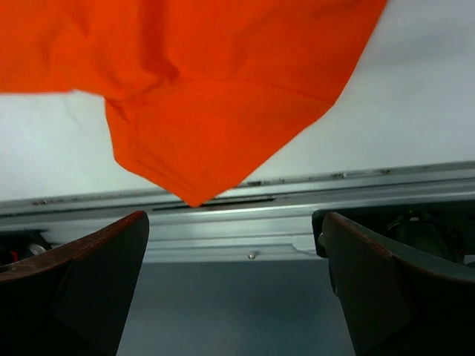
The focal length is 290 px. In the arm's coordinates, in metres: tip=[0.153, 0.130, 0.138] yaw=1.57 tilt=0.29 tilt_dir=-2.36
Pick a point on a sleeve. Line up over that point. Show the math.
Sleeve: at (200, 89)
Where the gripper would land: (264, 104)
Gap right in the picture: about -0.056 m
Gap up in the picture: about 0.010 m
Picture right, in the arm's axes = (cos(yaw), sin(yaw)) = (cos(1.57), sin(1.57)) = (0.001, 1.000)
Picture up, in the arm's axes = (-sin(yaw), cos(yaw)) = (-1.000, 0.001)
Move = gap right * picture right + gap up * picture up = -0.056 * (0.001, 1.000) + 0.010 * (-1.000, 0.001) = (-0.010, -0.056) m
New position = tip + move = (0.153, 0.130) + (-0.010, -0.056) = (0.143, 0.074) m
Length of the move = sqrt((-0.010)^2 + (-0.056)^2) = 0.057 m
Lined up to begin with (within 0.02 m)? 0.057 >= 0.02, so no
